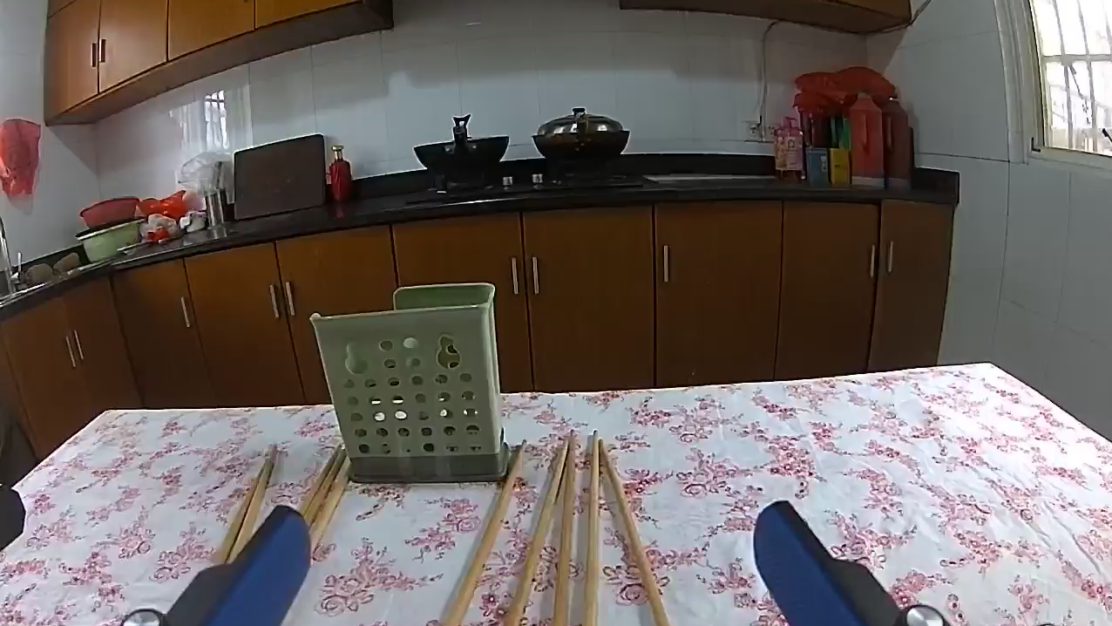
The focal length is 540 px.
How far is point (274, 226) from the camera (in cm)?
150.0
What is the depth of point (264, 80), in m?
1.762
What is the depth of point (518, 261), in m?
1.488
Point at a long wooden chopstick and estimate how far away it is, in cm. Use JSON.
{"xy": [616, 487], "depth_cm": 37.8}
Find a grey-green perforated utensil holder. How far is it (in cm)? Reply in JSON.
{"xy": [413, 373], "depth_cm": 37.3}
